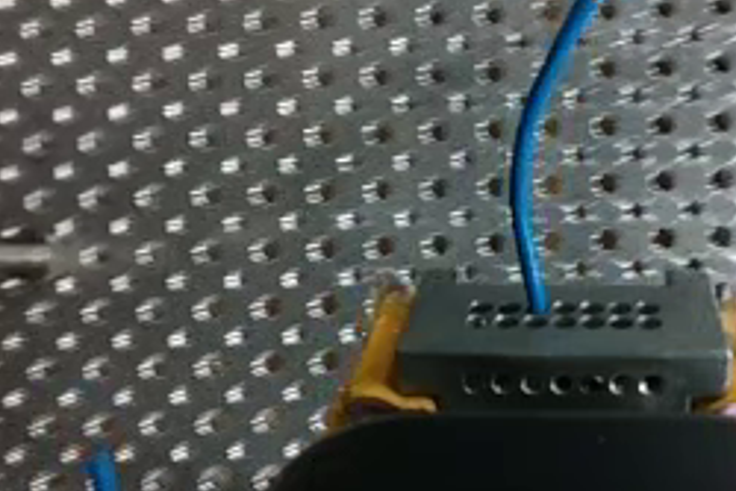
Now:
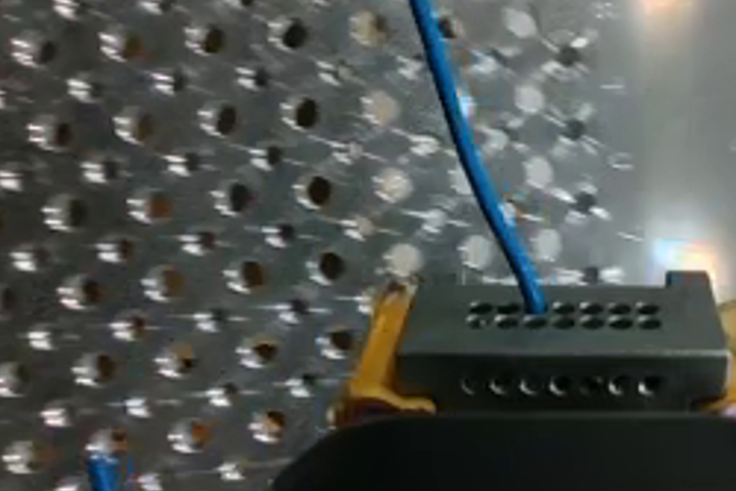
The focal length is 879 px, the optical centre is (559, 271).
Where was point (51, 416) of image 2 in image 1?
hidden
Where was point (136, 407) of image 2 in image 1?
hidden
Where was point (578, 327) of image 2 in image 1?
on the gripper
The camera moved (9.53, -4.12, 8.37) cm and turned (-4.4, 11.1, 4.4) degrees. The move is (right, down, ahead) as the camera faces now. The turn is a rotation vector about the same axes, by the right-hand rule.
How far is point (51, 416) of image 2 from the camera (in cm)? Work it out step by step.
In image 1: hidden, so can't triangulate
Estimated depth ≈ 22.7 cm
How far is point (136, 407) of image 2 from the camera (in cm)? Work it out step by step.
In image 1: hidden, so can't triangulate
Estimated depth ≈ 23.0 cm
